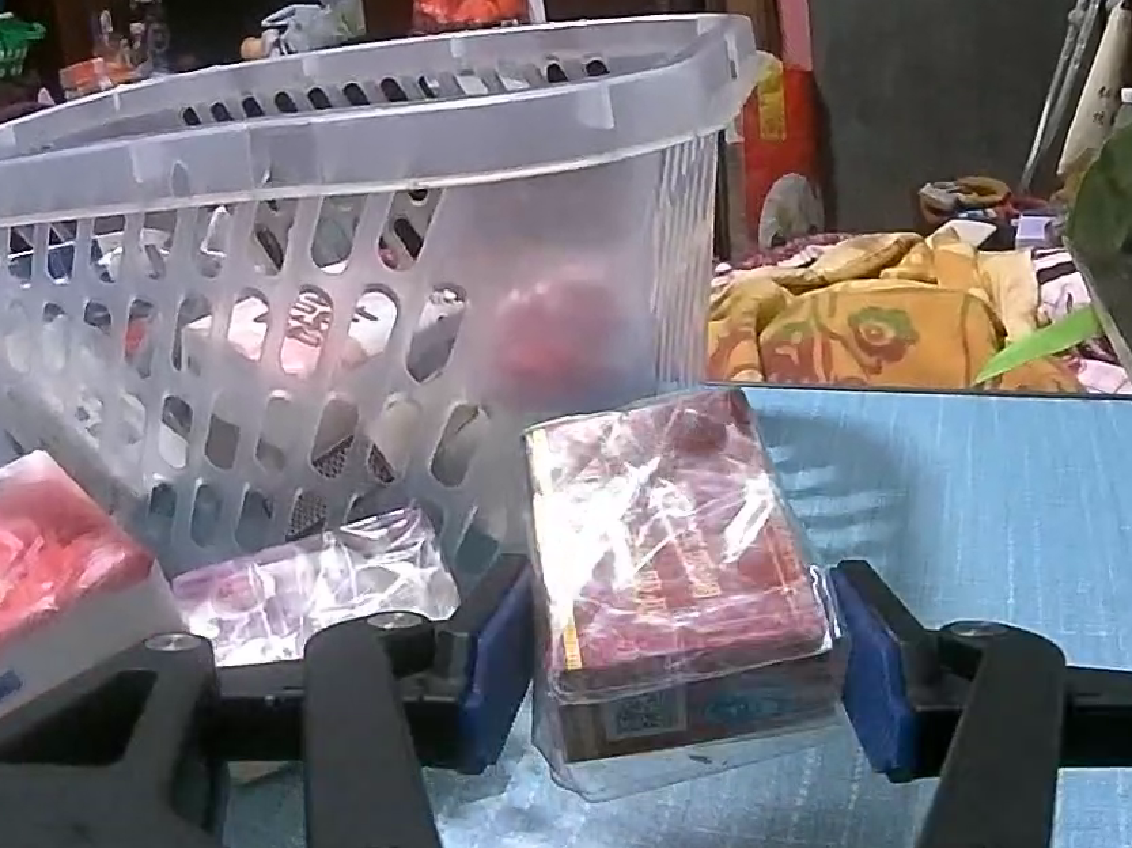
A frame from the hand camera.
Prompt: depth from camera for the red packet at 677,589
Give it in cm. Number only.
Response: 12.3

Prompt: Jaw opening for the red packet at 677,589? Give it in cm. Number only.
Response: 3.4

